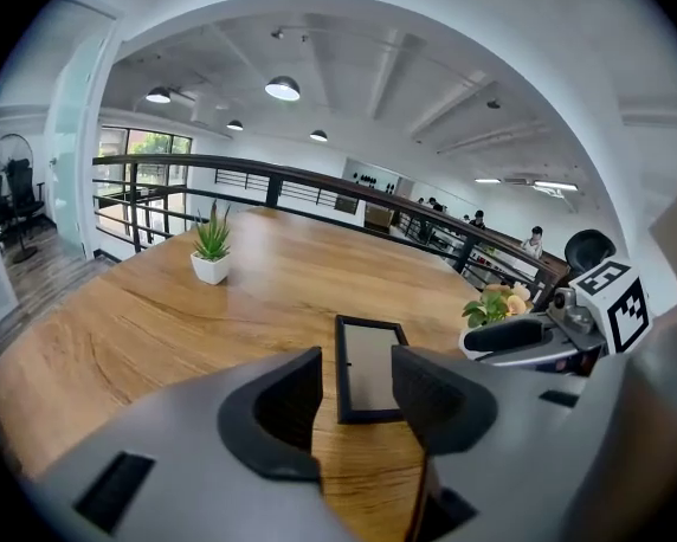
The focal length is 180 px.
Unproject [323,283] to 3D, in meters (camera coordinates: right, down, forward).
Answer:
(-0.031, 0.026, 0.368)

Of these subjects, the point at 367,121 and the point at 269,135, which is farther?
the point at 269,135

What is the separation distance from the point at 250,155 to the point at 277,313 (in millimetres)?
6605

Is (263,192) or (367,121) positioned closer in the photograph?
(367,121)

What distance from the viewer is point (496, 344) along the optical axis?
6.35 inches

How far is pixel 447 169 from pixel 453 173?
244 millimetres

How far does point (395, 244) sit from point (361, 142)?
5.362 metres

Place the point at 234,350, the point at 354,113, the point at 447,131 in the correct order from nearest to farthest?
1. the point at 234,350
2. the point at 447,131
3. the point at 354,113

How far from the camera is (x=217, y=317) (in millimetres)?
220

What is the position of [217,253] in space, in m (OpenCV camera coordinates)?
(-0.196, -0.026, 0.260)

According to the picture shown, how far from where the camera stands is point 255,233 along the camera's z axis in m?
0.502

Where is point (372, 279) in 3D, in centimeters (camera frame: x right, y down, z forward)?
(8.4, 2.3, 43.8)

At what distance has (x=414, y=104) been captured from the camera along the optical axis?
288.2 cm

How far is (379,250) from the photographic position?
67.6 centimetres

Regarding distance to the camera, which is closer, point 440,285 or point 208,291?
point 208,291

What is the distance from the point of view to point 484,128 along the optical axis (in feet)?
8.197

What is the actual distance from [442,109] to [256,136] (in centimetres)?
538.6

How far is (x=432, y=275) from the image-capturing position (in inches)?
23.30

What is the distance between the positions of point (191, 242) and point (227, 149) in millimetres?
6697

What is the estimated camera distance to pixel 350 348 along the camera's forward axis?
0.228m

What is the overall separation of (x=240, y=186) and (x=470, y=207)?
7.883 meters

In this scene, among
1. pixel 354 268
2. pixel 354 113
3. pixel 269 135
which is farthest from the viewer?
pixel 269 135

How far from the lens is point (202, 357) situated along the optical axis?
16.5cm
